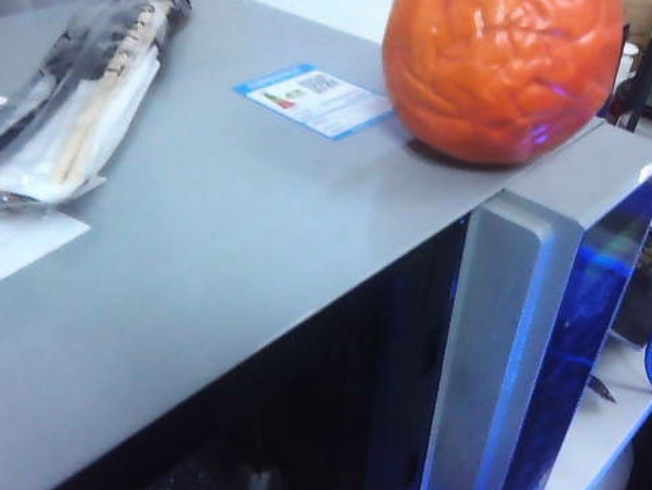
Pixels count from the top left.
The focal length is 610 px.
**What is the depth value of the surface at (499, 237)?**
20.7 cm

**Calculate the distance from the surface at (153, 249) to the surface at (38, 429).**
6.1 cm

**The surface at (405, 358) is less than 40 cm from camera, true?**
yes

